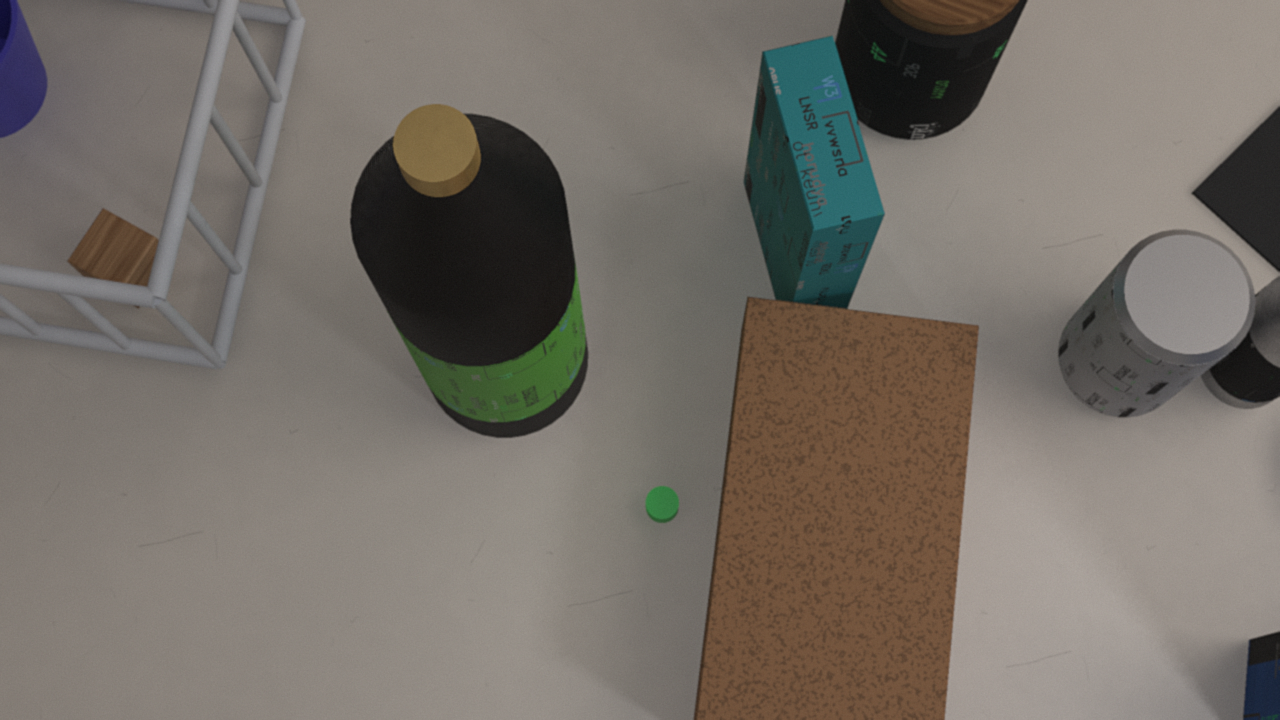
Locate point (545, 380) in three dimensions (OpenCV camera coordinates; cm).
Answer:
(-4.5, 1.0, 82.3)

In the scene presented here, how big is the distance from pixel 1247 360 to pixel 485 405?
37.7 cm

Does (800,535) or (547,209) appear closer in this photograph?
(547,209)

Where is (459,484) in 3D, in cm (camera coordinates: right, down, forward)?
(-9.5, 6.5, 90.3)

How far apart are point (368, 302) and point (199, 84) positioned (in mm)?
159

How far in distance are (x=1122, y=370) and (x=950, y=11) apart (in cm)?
19.2

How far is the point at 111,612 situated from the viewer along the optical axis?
2.912 feet

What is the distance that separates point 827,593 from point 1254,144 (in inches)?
14.11

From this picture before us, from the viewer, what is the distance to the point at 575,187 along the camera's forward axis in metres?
0.943

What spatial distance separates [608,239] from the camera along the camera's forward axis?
93.6 centimetres

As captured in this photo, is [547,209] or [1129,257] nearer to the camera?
[547,209]

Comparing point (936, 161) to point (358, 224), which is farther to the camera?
point (936, 161)

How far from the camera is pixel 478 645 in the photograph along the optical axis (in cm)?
88.2

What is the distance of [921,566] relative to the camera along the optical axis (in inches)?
32.57

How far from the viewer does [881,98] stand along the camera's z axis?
90.3cm

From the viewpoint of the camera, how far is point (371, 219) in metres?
0.672

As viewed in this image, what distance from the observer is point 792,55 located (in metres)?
0.776

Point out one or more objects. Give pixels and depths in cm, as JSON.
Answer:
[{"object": "bottle", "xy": [475, 267], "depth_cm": 66.4}, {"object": "can", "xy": [1156, 323], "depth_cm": 79.5}]
